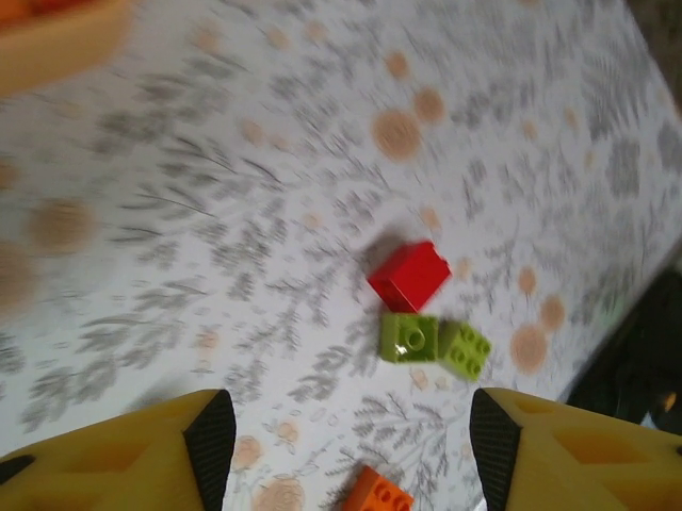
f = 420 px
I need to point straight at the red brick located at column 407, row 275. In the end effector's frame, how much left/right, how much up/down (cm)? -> right: 3.7 centimetres / down: 5.3 centimetres
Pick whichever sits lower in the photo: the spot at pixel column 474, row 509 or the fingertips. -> the spot at pixel column 474, row 509
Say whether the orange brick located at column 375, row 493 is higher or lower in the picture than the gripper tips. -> lower
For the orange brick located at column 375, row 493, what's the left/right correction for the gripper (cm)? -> right: 1.7 centimetres
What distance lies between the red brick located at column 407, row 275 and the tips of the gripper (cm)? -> 17.3 centimetres
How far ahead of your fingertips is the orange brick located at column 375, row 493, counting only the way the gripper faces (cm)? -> 9.5 centimetres
